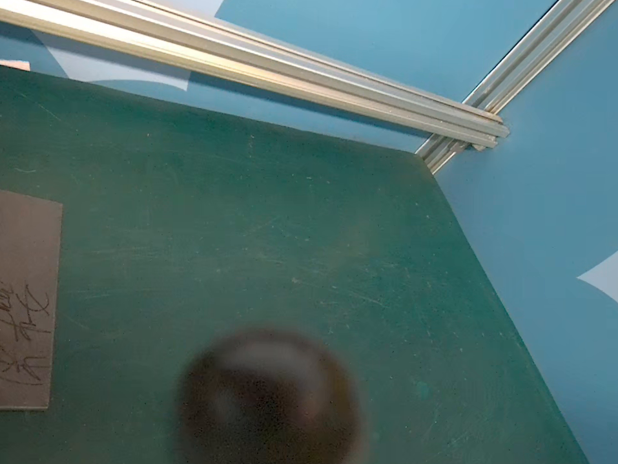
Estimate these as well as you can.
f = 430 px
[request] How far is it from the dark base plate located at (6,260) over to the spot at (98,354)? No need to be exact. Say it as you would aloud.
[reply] seventy-eight millimetres
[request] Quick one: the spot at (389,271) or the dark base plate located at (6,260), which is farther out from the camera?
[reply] the spot at (389,271)
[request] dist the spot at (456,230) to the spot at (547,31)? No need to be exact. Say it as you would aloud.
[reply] two hundred thirty-six millimetres
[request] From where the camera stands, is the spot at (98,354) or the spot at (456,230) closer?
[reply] the spot at (98,354)
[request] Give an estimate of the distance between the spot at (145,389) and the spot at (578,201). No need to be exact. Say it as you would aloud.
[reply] five hundred forty-five millimetres
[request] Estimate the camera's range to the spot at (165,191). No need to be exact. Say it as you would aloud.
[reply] three hundred sixty millimetres
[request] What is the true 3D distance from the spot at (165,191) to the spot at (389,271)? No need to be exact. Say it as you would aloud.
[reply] two hundred forty-nine millimetres
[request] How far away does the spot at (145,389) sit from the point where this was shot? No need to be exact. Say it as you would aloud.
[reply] two hundred fifty-nine millimetres
